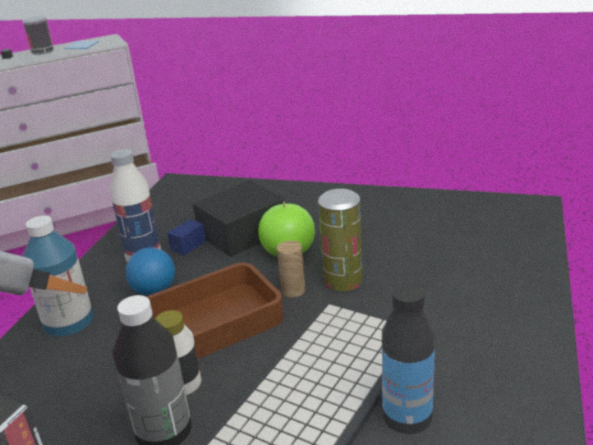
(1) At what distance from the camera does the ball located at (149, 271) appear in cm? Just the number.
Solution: 89.9
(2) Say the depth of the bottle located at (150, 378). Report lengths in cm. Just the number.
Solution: 64.9
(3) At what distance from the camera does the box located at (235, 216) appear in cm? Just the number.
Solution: 99.9
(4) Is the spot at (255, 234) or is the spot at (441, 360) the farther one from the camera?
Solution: spot at (255, 234)
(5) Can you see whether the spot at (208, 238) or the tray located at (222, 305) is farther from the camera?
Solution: spot at (208, 238)
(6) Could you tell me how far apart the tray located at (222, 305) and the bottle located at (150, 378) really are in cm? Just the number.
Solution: 26.1
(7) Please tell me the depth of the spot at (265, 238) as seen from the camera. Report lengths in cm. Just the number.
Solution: 96.6
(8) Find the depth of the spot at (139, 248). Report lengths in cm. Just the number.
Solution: 99.8
